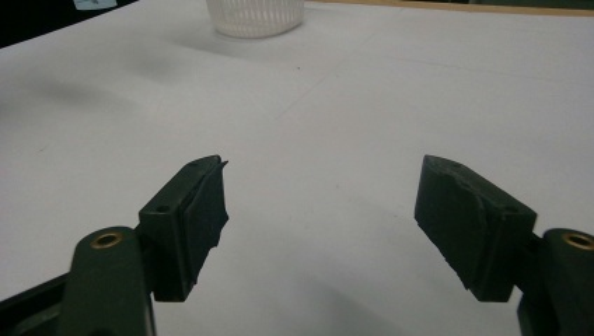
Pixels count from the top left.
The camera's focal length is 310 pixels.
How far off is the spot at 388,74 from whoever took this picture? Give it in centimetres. Approx. 27.0 centimetres.
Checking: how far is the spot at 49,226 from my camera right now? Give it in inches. Approx. 7.1 inches.
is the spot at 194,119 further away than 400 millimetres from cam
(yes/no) No.
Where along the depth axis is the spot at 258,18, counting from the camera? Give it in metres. Approx. 0.352 metres.
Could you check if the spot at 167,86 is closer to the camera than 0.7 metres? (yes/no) Yes.
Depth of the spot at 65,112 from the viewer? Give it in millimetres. Approx. 286 millimetres.
